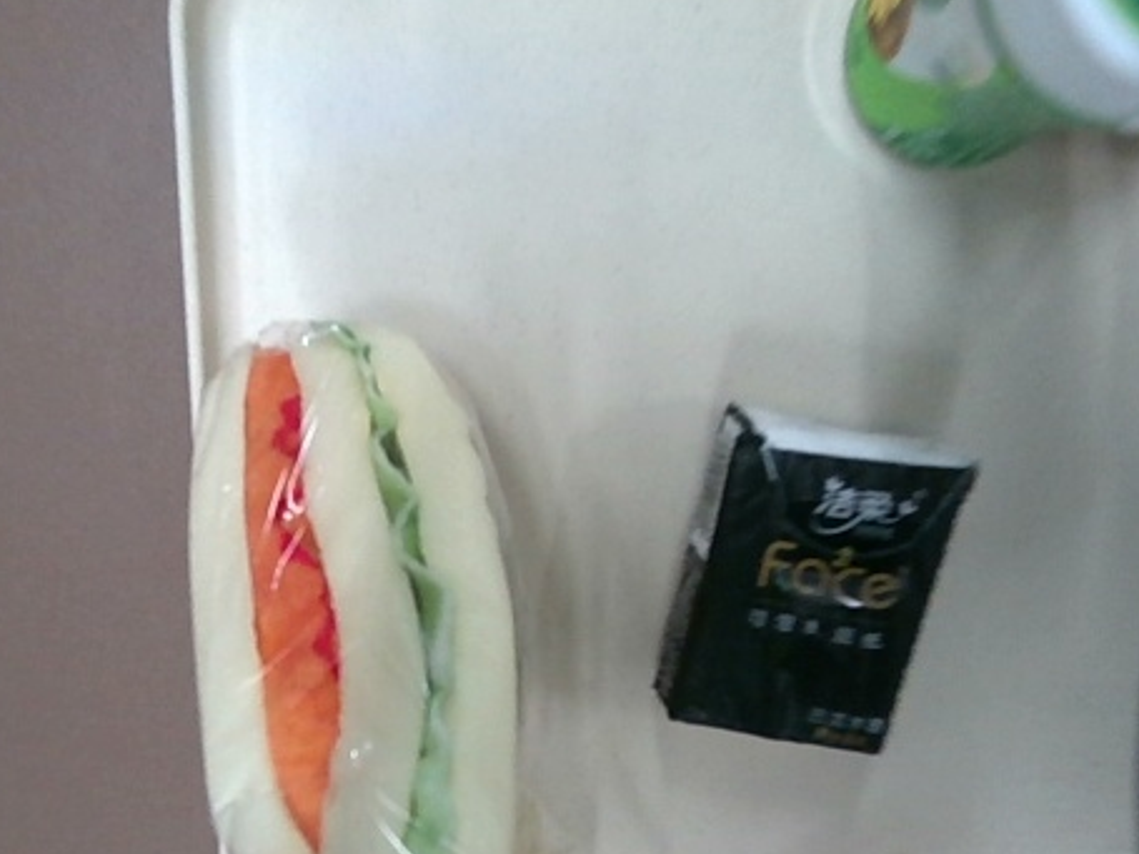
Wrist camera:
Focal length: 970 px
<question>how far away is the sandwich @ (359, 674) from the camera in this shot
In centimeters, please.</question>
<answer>13.1 centimeters.</answer>
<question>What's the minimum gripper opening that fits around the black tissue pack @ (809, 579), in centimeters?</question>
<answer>5.3 centimeters.</answer>
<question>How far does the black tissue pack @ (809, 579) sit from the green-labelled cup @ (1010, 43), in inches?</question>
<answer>4.2 inches.</answer>
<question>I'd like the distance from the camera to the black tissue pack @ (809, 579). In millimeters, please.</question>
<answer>210 millimeters.</answer>
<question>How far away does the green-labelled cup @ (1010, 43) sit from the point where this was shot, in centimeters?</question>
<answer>14.6 centimeters.</answer>
